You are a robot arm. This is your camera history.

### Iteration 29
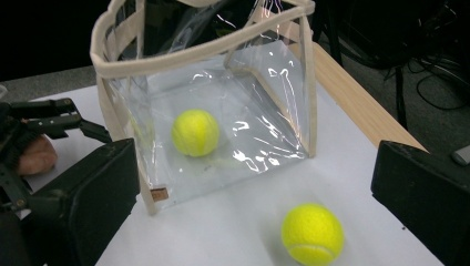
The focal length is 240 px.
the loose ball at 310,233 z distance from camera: 246 millimeters.

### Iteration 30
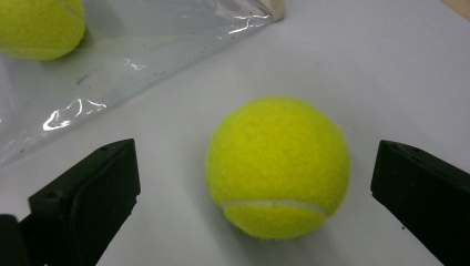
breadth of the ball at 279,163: 61 millimeters.
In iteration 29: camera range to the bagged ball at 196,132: 314 millimeters.
